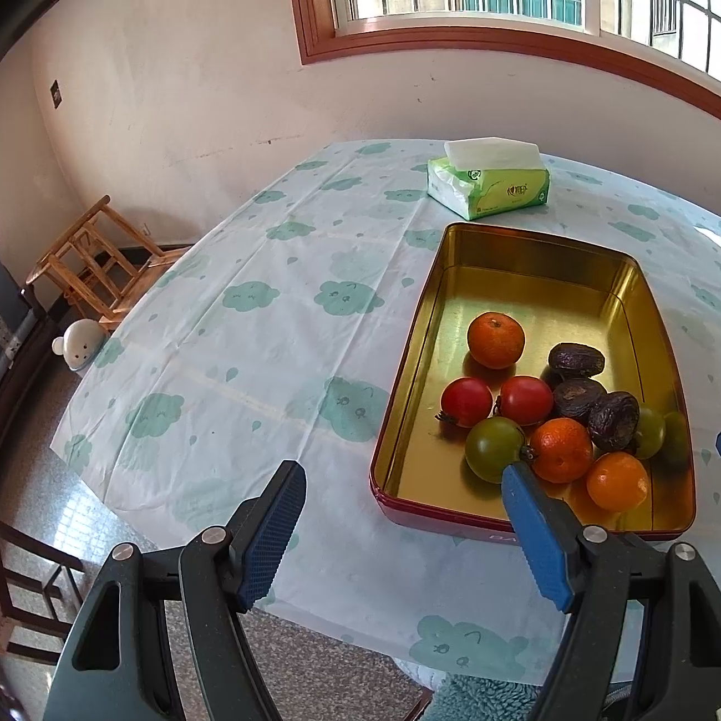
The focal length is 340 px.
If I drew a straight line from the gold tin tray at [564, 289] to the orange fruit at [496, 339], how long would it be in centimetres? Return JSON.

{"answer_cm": 12.6}

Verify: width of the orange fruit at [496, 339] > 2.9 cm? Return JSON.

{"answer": true}

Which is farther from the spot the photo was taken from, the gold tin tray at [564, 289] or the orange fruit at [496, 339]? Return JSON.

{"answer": "gold tin tray"}

